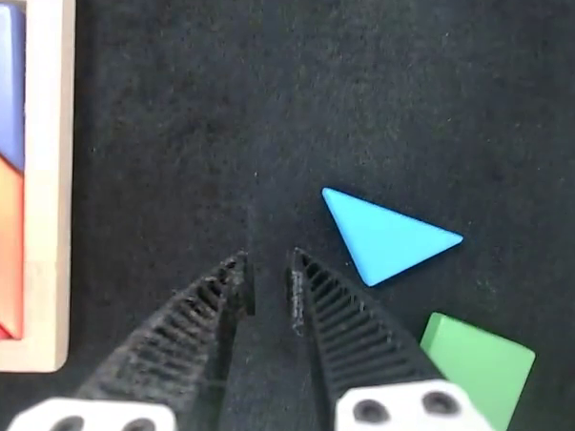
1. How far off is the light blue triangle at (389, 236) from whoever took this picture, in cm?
~13.7 centimeters
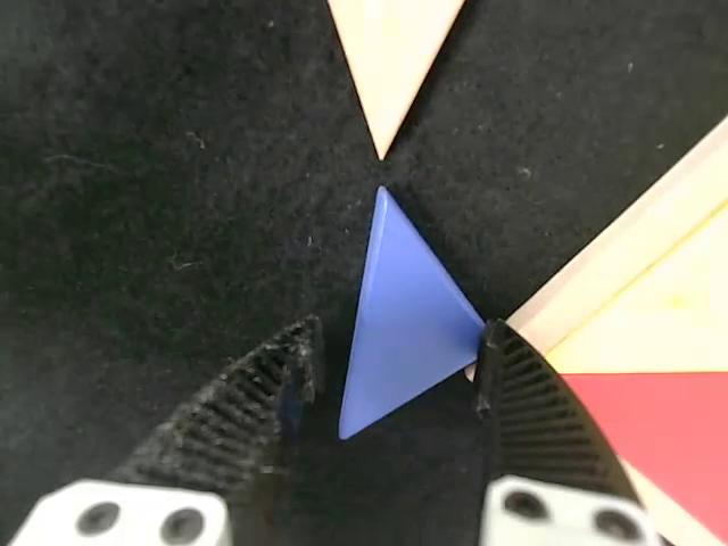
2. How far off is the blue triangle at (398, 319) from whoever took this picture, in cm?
~12.3 centimeters
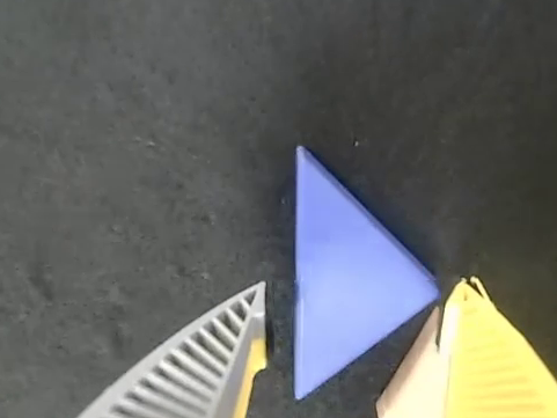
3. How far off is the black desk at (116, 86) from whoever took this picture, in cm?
~10.8 centimeters
